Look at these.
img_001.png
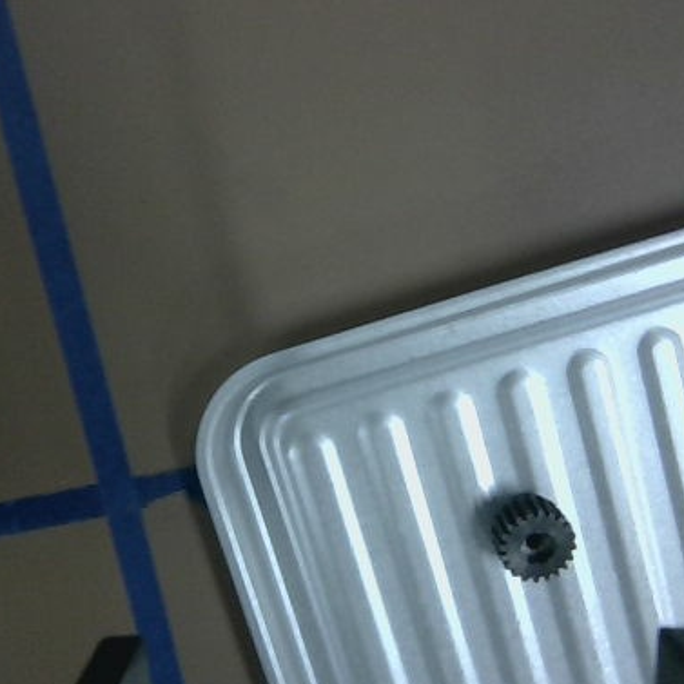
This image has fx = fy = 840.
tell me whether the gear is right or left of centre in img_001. right
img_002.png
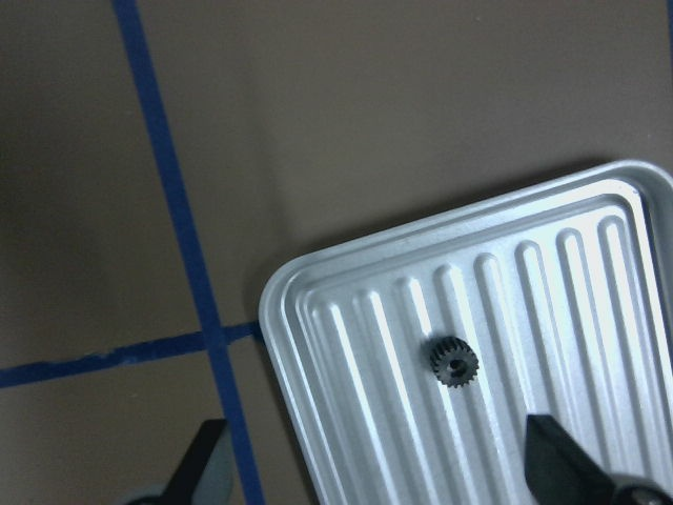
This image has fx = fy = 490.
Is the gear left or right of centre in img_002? right
